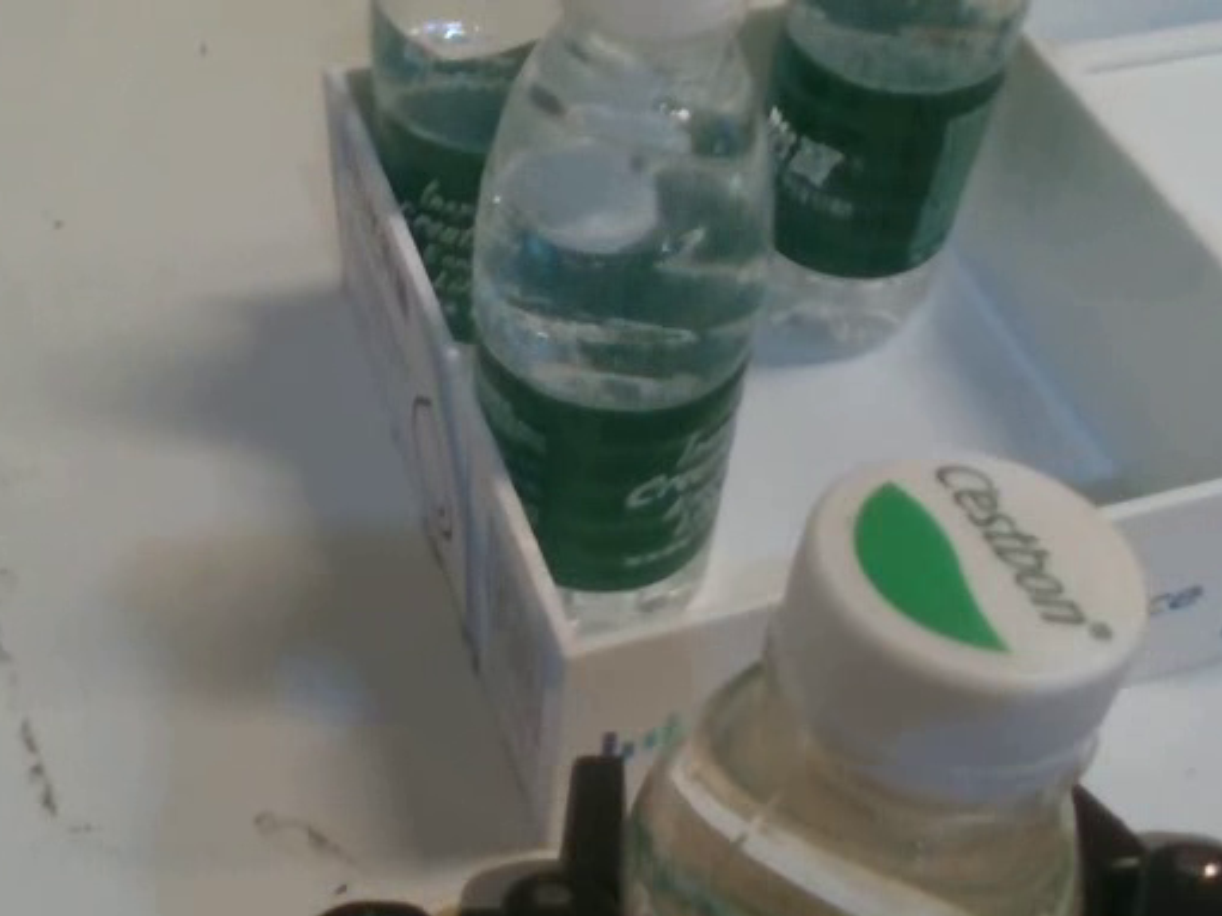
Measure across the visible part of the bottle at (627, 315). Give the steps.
Actual size ≈ 5.6 cm
Opposite edges: (477, 315), (756, 315)
Size in pixels = 756 - 477 = 279 px
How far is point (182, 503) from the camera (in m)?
0.394
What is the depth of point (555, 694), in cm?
28.7
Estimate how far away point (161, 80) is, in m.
0.509
